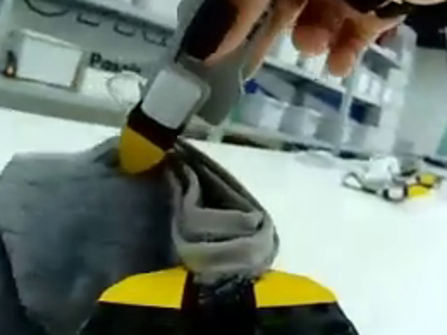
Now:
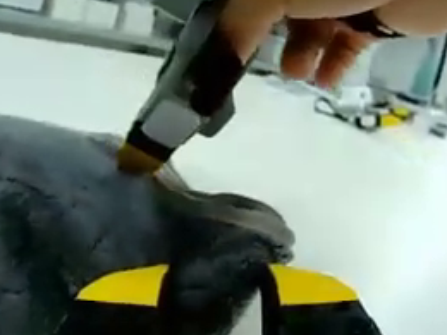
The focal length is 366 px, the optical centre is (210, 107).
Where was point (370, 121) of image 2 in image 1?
[398, 193]
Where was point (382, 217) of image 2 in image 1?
[409, 293]
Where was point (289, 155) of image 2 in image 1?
[322, 238]
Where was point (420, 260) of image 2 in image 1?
[444, 330]
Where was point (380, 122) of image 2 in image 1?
[408, 193]
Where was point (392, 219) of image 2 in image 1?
[419, 293]
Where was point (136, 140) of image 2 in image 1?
moved
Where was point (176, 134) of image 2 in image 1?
moved
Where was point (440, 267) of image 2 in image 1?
out of view
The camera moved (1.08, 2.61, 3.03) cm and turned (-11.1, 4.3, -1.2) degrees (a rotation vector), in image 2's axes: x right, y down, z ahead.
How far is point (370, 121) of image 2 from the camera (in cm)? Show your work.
Match in image 1: (398, 193)
Lens distortion: too large to triangulate
Estimated depth ~ 79.6 cm
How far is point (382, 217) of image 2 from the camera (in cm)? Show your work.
Match in image 1: (409, 293)
Lens distortion: too large to triangulate
Estimated depth ~ 32.0 cm
